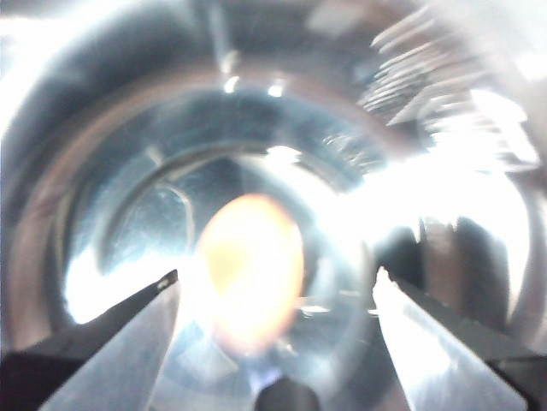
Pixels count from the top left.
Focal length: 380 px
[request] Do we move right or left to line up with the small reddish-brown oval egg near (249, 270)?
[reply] Left!
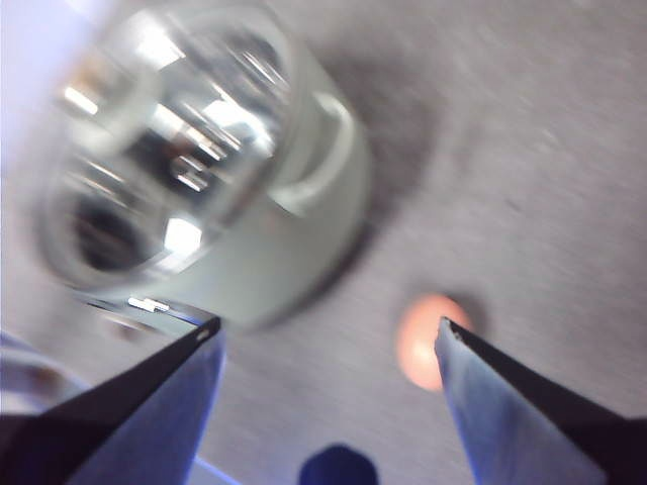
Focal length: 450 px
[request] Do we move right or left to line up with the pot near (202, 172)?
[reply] Left!
